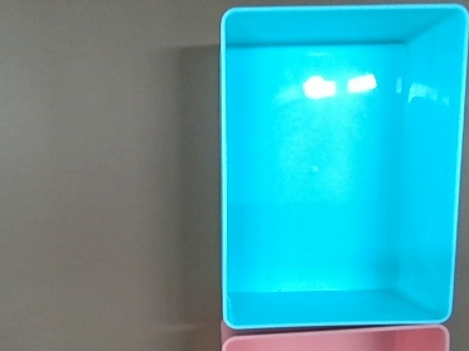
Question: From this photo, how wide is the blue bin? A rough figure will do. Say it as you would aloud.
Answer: two hundred fifty millimetres

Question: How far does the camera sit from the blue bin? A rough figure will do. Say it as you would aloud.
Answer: five hundred seventy-six millimetres

